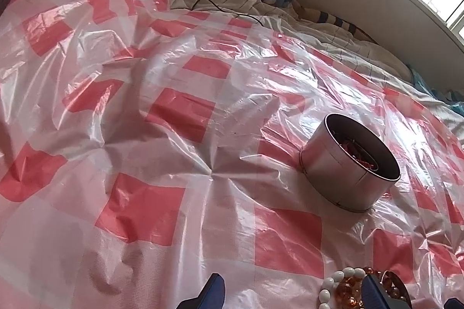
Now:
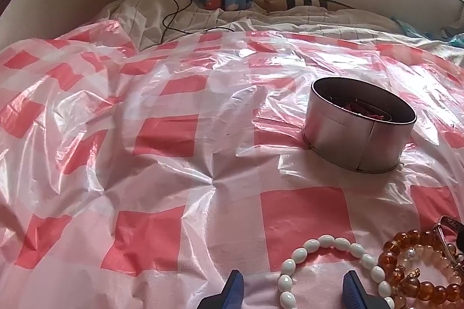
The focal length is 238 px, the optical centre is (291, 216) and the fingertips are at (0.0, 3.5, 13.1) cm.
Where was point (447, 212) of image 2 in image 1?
[400, 260]
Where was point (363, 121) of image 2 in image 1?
[357, 167]
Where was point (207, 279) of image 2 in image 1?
[197, 262]
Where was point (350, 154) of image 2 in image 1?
[335, 189]
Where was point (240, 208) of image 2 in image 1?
[232, 206]
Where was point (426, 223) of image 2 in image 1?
[379, 265]
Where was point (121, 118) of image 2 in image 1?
[142, 77]
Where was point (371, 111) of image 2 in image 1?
[362, 155]
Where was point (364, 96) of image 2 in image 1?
[361, 140]
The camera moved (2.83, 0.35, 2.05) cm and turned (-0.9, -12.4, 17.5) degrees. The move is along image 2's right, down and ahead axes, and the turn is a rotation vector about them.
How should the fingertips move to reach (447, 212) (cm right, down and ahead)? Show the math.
Same point in image 1: (400, 260)
Lens distortion: too large to triangulate
Depth by eye ≈ 16.5 cm
Right of the camera ≈ 12.9 cm
Down from the camera ≈ -0.3 cm
From the fingertips = (right, down, depth) − fingertips = (12.9, -0.3, 16.5) − (0.0, 3.5, 13.1) = (12.9, -3.8, 3.4) cm
Between the fingers? no
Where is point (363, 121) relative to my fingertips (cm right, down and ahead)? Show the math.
Same point in image 1: (357, 167)
Lens distortion: too large to triangulate
Depth by eye ≈ 15.4 cm
Right of the camera ≈ 5.2 cm
Down from the camera ≈ -6.8 cm
From the fingertips = (right, down, depth) − fingertips = (5.2, -6.8, 15.4) − (0.0, 3.5, 13.1) = (5.2, -10.3, 2.3) cm
Between the fingers? no
